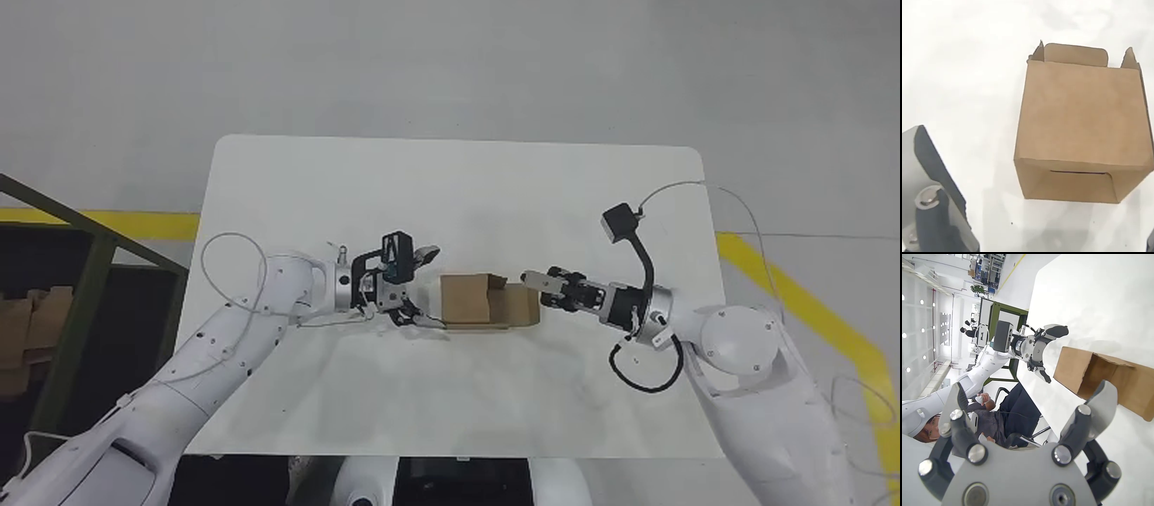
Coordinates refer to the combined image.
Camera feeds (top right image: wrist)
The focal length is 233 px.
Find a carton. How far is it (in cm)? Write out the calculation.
Position in the image: (1083, 129)
Opposite edges: (1019, 119), (1150, 127)
Size in pixels = √((1150 - 1019)² + (127 - 119)²) = 131 px
Actual size ≈ 7.9 cm
Distance from the camera = focal length × actual size / size in pixels = 233 × 7.9 / 131 = 14.1 cm
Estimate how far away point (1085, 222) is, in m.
0.185
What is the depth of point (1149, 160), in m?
0.130
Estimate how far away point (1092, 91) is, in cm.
15.1
